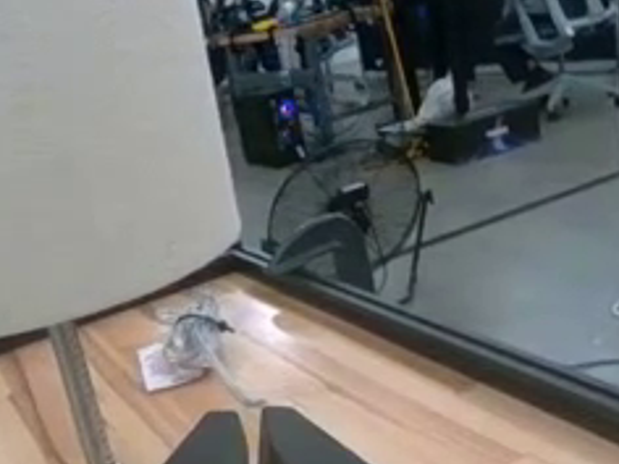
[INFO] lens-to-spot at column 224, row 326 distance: 65 cm.
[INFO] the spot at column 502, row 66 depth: 555 cm.
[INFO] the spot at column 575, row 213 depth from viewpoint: 375 cm.
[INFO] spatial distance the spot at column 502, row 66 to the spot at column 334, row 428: 528 cm.
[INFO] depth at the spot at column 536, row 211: 388 cm.
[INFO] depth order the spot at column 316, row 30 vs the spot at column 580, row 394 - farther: The spot at column 316, row 30.
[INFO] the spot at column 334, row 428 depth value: 51 cm.
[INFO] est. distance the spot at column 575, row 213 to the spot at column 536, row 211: 18 cm.
